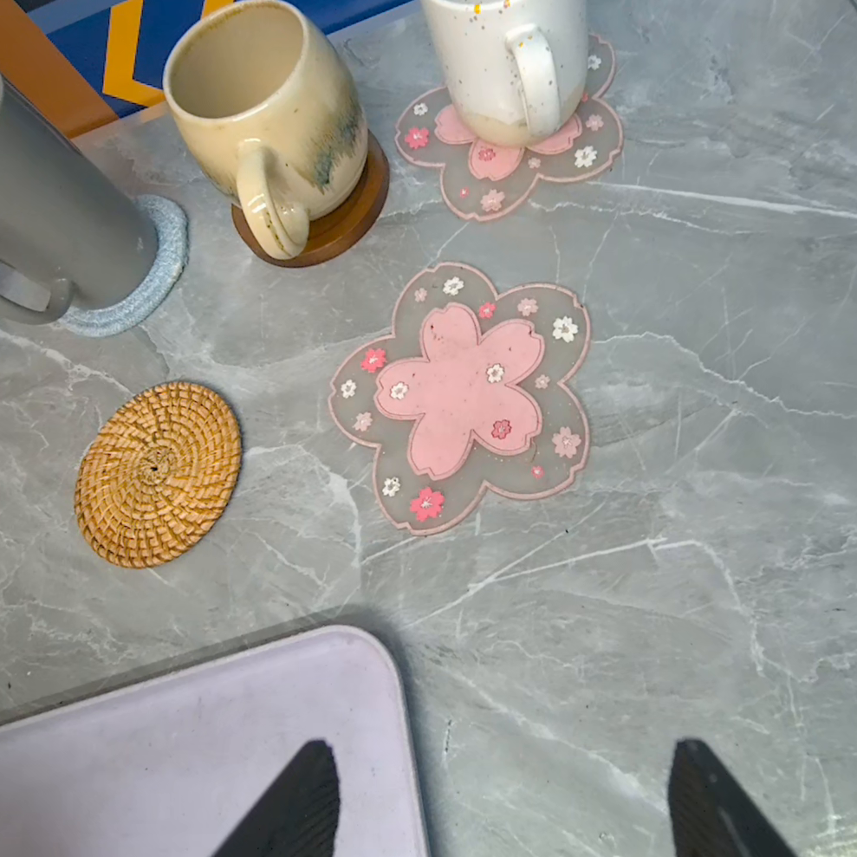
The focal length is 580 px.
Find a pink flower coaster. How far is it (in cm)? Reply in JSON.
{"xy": [454, 396], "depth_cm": 32.9}
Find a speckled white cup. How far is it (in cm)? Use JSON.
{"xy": [495, 38], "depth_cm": 29.9}
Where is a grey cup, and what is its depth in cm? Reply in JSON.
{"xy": [3, 186], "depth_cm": 31.1}
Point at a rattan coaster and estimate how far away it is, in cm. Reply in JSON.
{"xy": [165, 454], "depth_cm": 35.0}
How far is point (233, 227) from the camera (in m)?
0.408
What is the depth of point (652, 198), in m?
0.348
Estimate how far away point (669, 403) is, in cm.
30.5
